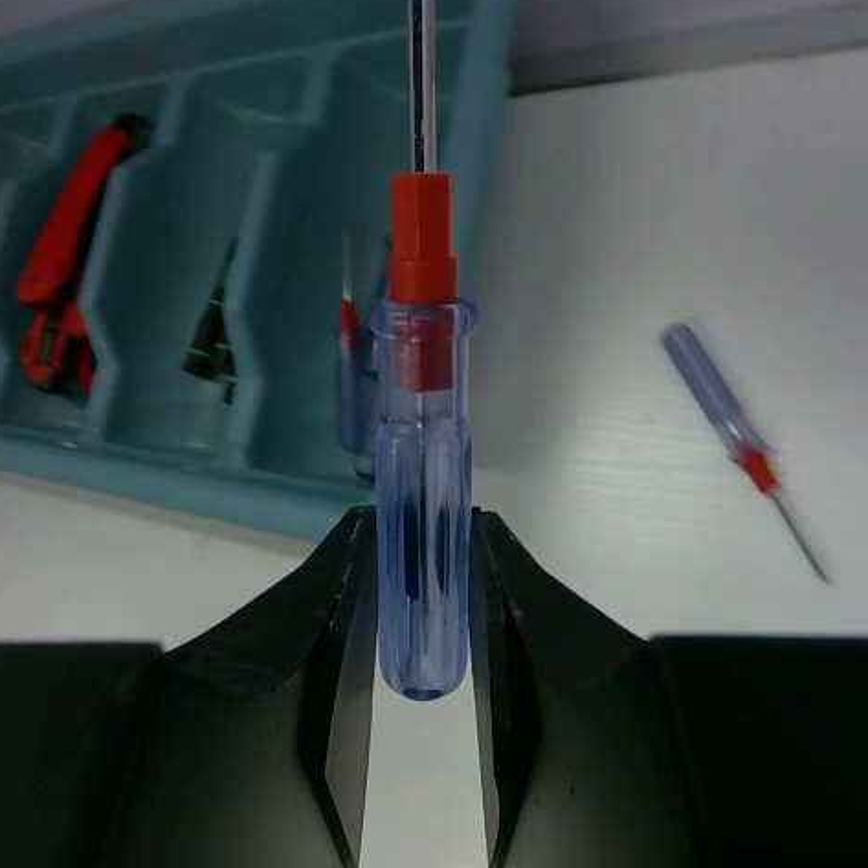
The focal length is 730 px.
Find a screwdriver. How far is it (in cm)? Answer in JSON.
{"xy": [692, 362], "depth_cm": 32.6}
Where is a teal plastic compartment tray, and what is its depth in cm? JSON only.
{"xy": [272, 89], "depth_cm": 44.4}
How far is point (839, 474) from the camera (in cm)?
29.9
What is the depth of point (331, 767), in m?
0.065
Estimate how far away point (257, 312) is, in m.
0.382
